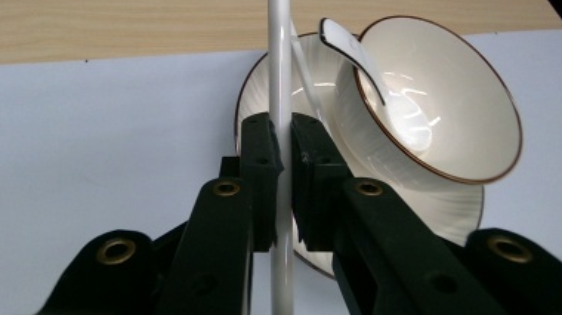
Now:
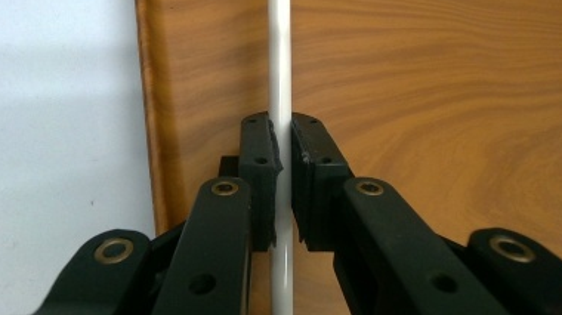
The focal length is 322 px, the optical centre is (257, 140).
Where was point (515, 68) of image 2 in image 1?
out of view
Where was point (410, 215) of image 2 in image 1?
on the gripper
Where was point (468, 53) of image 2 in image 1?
out of view
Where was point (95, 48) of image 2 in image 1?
out of view
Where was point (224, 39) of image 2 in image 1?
out of view
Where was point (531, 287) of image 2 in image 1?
on the gripper
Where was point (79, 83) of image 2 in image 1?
out of view
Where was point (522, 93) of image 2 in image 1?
out of view
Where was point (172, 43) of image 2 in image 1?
out of view
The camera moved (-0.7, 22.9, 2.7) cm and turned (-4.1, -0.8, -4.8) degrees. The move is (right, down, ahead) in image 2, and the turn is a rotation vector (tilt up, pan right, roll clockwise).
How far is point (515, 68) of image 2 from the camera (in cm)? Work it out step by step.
In image 1: out of view, so can't triangulate
Depth ≈ 16.4 cm
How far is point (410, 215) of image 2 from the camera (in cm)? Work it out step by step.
In image 1: it moves with the camera, so can't triangulate
Depth ≈ 6.4 cm
